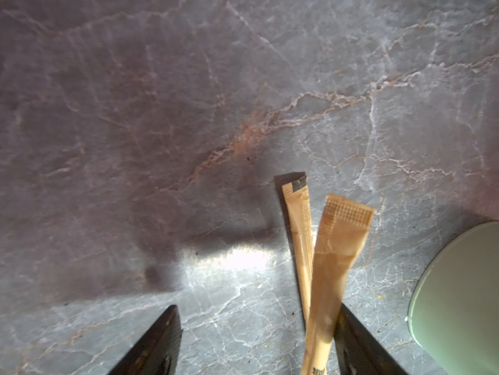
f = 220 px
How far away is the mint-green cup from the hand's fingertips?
126 millimetres
